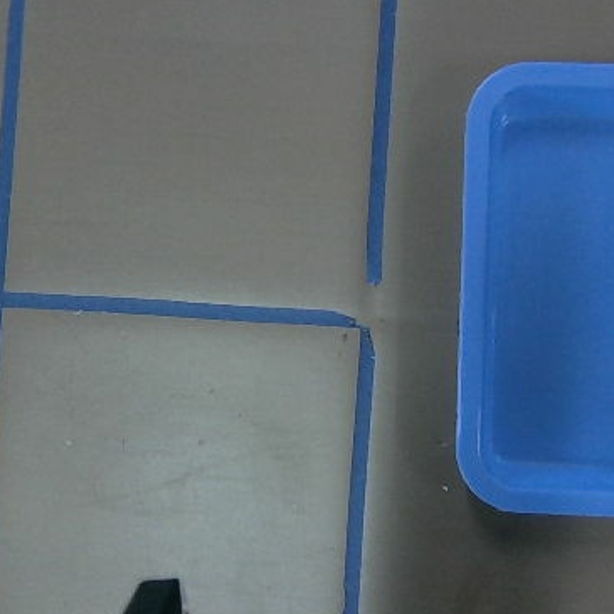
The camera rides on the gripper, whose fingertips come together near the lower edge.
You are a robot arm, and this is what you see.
How much approach distance remains between the fingertips and the tray near (579,238)? Measure in inches. Roughly is fine.
=> About 13in
I need to point straight at the tray near (579,238). How much left/right, how much up/down? Measure in inches. Roughly is fine.
=> Right by 5in; up by 2in
